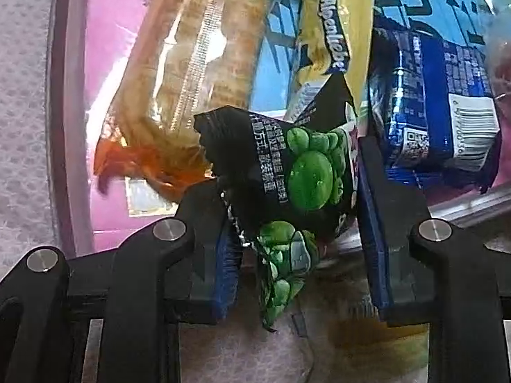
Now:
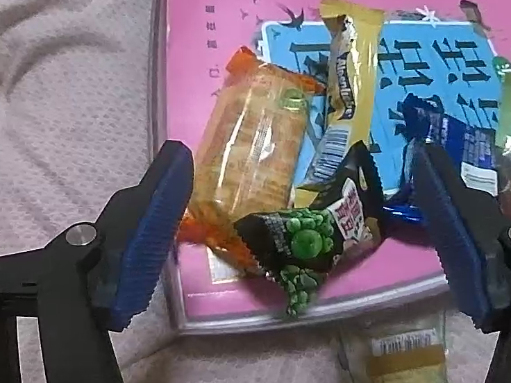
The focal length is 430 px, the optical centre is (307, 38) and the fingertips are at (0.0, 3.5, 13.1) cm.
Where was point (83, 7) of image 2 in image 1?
out of view
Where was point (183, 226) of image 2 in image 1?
[111, 153]
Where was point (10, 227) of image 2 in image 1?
out of view
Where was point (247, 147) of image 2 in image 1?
[191, 43]
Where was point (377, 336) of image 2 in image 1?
[344, 295]
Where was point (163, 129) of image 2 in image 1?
[80, 16]
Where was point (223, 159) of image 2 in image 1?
[160, 59]
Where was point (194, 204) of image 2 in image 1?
[124, 122]
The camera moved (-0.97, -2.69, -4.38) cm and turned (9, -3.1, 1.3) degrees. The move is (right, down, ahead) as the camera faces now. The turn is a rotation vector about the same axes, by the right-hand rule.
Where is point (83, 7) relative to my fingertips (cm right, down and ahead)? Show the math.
In image 1: out of view, so can't triangulate
Depth ≈ 22.7 cm
Right of the camera ≈ -13.1 cm
Down from the camera ≈ -1.8 cm
From the fingertips = (right, down, depth) - fingertips = (-13.1, -1.8, 22.7) - (0.0, 3.5, 13.1) = (-13.1, -5.3, 9.6) cm
Between the fingers? no
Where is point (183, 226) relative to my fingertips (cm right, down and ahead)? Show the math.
In image 1: (111, 153)
Lens distortion: too large to triangulate
Depth ≈ 16.5 cm
Right of the camera ≈ -5.3 cm
Down from the camera ≈ 8.0 cm
From the fingertips = (right, down, depth) - fingertips = (-5.3, 8.0, 16.5) - (0.0, 3.5, 13.1) = (-5.3, 4.5, 3.4) cm
Between the fingers? no
